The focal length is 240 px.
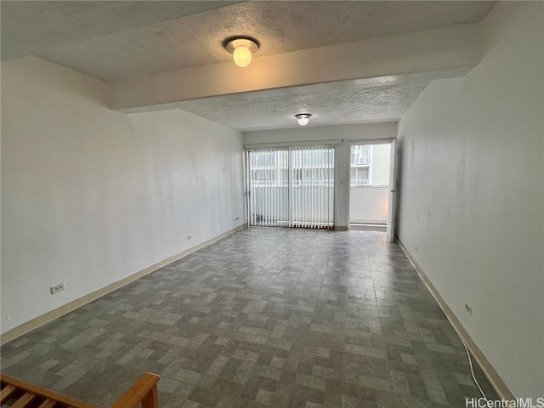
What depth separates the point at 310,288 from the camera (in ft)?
9.80

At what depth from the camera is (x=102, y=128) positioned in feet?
9.53

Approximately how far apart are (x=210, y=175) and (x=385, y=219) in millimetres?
5203

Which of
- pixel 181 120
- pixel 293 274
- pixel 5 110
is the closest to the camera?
pixel 5 110

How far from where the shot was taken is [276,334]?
83.4 inches

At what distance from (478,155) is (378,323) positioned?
168 cm

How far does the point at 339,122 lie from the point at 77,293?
5.64 meters

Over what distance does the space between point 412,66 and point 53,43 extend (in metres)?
2.74

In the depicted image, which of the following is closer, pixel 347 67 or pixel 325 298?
pixel 347 67

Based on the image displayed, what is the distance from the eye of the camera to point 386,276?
332cm

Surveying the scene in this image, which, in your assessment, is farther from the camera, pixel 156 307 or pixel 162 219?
pixel 162 219

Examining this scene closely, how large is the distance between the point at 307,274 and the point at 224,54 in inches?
114

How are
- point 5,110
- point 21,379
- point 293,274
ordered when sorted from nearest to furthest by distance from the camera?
point 21,379 → point 5,110 → point 293,274

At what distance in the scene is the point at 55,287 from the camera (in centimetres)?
244

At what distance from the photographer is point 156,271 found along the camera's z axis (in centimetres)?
365

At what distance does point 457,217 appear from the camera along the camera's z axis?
87.0 inches

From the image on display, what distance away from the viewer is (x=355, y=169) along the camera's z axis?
8.73 meters

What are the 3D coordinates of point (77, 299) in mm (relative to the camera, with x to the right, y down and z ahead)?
(-2175, 1071, 2643)

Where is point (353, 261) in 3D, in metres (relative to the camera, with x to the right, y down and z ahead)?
(1.36, 0.96, 3.94)

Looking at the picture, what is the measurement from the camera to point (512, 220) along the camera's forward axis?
1.43 metres

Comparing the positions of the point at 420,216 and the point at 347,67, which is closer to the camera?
the point at 347,67

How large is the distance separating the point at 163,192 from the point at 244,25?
2827mm

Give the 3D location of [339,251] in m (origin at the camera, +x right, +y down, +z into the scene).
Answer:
(1.29, 0.90, 4.50)
